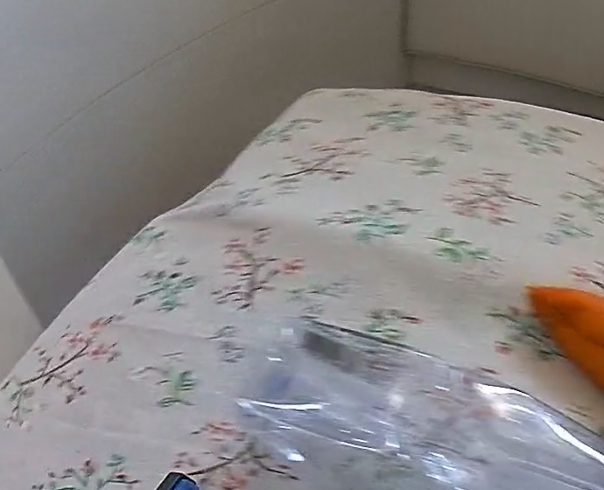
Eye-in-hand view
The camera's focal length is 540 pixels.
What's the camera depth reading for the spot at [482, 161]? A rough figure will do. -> I'd estimate 35 cm.
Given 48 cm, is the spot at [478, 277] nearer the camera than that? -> Yes
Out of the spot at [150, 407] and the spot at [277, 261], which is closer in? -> The spot at [150, 407] is closer to the camera.
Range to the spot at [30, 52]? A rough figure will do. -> The camera is 38 cm from the spot at [30, 52].
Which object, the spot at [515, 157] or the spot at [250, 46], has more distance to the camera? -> The spot at [250, 46] is farther.
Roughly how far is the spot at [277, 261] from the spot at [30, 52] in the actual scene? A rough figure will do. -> Just about 28 cm.
